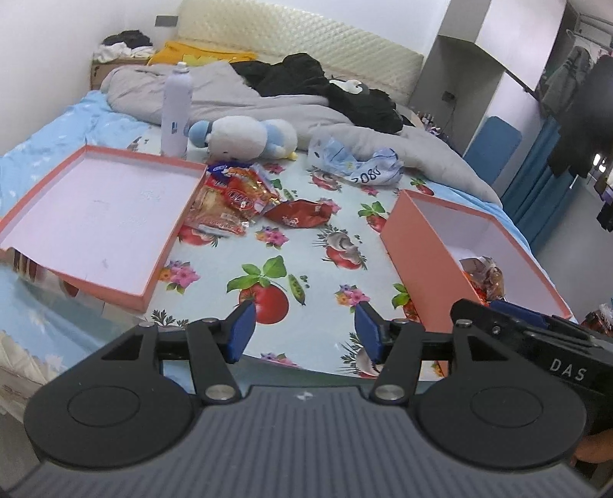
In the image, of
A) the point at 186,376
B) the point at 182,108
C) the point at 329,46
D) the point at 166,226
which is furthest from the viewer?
the point at 329,46

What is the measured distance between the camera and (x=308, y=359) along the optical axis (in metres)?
0.328

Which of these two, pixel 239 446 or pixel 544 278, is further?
pixel 544 278

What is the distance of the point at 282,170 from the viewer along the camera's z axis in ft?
2.240

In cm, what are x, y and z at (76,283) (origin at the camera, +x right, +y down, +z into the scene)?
(-27.8, 5.3, 26.1)

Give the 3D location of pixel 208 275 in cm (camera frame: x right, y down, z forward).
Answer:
(-13.7, 4.9, 38.4)

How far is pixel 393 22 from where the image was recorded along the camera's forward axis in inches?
63.60

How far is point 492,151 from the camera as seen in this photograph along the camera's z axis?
1.630 m

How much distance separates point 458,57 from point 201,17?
6.476 ft

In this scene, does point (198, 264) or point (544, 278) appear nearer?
point (198, 264)

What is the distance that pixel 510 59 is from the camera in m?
1.323

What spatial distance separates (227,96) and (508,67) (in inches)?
75.98

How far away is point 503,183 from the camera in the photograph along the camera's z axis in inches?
83.44

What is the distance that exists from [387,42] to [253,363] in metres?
2.213

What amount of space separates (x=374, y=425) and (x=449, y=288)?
0.382 meters

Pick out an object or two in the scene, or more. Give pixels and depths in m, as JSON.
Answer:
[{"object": "shallow pink lid", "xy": [95, 215], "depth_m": 0.386}, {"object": "crumpled plastic bag", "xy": [360, 165], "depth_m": 0.760}, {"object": "dark red packet", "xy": [299, 215], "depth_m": 0.541}, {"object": "white spray bottle", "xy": [176, 111], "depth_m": 0.471}, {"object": "blue-and-white plush toy", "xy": [245, 138], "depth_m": 0.581}, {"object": "deep pink box", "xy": [421, 245], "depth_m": 0.456}]

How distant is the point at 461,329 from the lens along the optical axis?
91 millimetres

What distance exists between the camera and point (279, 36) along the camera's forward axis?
160.5cm
